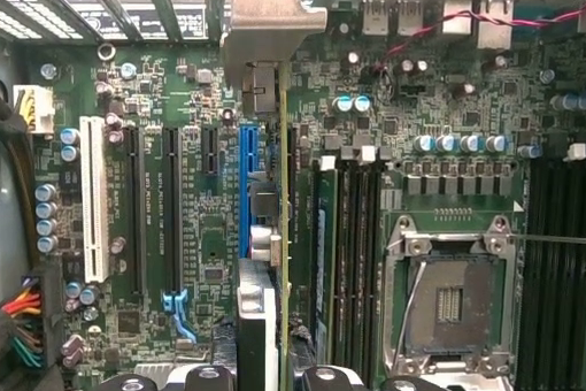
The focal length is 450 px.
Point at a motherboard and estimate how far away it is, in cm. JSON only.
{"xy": [199, 239], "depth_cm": 25.1}
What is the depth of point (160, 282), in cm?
25.2
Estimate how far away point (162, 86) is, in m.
0.24
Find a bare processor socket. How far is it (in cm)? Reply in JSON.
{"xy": [449, 305], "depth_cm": 25.8}
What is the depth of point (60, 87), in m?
0.24
